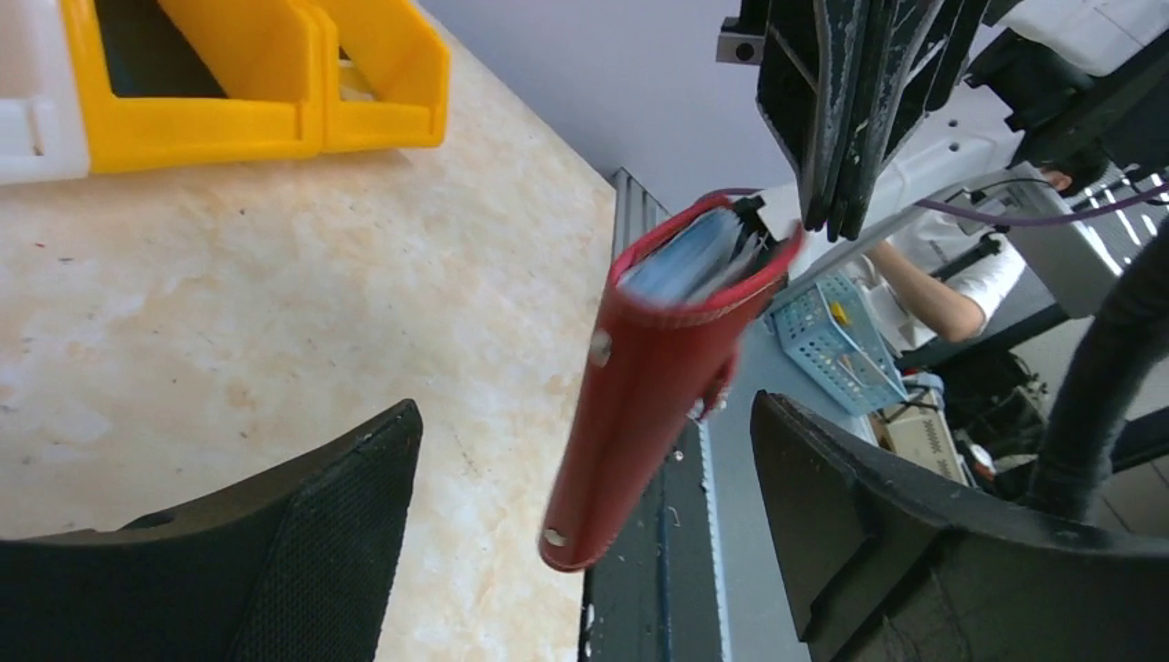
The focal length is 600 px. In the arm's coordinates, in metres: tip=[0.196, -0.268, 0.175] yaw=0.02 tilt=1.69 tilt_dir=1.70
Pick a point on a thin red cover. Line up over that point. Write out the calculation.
Thin red cover: at (659, 362)
Spot straight below the gripper: (313, 621)
Error right in the image ≈ -0.009 m, ignoring height (the point only appears right of the landing spot because of the viewpoint)
Error up in the image ≈ -0.014 m, ignoring height (the point only appears above the landing spot because of the viewpoint)
Image right, in the arm's axes = (cos(yaw), sin(yaw)) = (cos(0.02), sin(0.02)) = (1.000, 0.020)
Image up, in the arm's axes = (-sin(yaw), cos(yaw)) = (-0.020, 1.000)
Move = error right × image right + error up × image up = -0.009 × (1.000, 0.020) + (-0.014) × (-0.020, 1.000) = (-0.009, -0.014) m
New position = tip + move = (0.196, -0.268) + (-0.009, -0.014) = (0.187, -0.282) m
Length of the move = √((-0.009)² + (-0.014)²) = 0.017 m
Lined up already (within 0.02 m)? 0.017 < 0.02, so yes
